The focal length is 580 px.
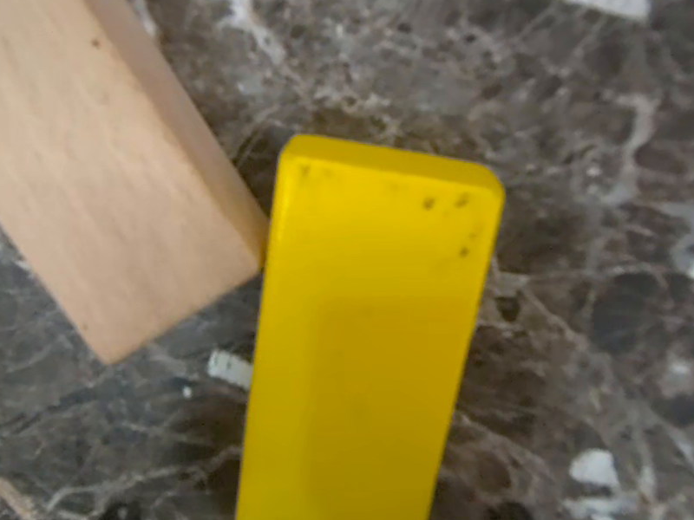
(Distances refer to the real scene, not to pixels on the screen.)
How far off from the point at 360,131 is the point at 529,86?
0.025m

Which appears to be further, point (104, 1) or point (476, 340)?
point (476, 340)

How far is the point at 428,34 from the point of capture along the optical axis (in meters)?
0.083

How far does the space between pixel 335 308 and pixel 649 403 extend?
0.056m

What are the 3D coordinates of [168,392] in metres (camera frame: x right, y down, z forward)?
(-0.033, 0.022, 0.107)

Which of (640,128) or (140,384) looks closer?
(640,128)

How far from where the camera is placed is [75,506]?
0.117m

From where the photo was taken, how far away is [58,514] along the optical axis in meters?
0.118

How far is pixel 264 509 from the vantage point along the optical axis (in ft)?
0.312

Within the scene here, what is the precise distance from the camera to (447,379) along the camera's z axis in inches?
3.34

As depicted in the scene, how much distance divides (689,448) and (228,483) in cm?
8.0

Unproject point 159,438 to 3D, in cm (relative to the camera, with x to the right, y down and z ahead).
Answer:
(-3.5, 3.1, 11.0)

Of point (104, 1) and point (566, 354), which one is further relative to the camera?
point (566, 354)

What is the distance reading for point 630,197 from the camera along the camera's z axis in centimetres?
9.0

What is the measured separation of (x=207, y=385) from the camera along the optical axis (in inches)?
4.16

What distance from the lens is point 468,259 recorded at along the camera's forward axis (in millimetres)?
79

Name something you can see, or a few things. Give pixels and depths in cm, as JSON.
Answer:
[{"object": "yellow block", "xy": [362, 405], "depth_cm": 8.8}]
